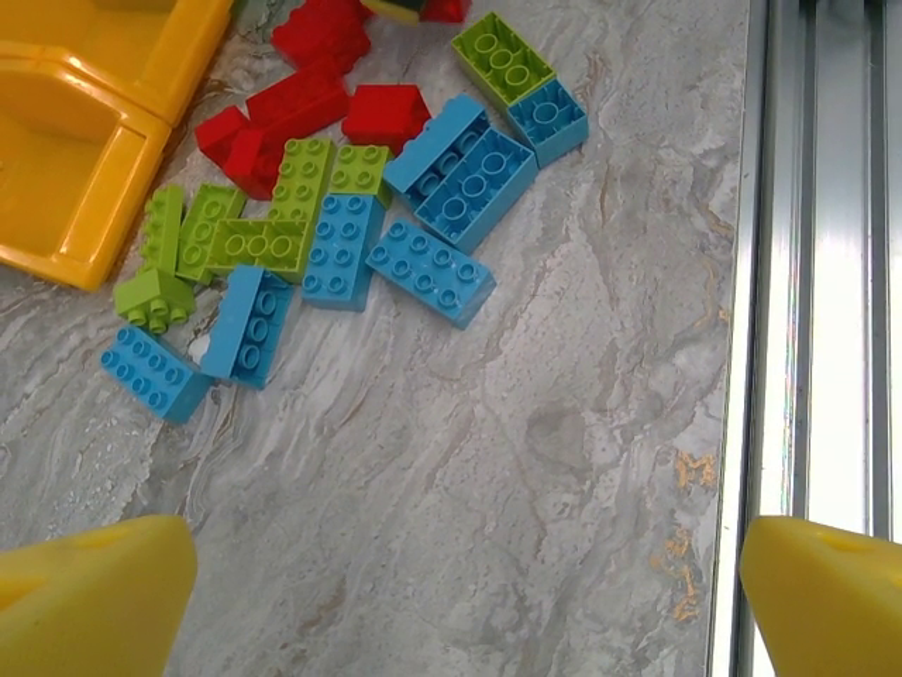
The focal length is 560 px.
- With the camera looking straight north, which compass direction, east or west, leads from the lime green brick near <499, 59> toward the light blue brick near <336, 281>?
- West
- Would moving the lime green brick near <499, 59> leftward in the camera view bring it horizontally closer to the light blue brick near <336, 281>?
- Yes
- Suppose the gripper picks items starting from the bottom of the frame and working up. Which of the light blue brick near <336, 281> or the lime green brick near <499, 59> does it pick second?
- The lime green brick
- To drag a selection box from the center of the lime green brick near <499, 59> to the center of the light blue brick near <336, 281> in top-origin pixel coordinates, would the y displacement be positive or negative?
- Positive
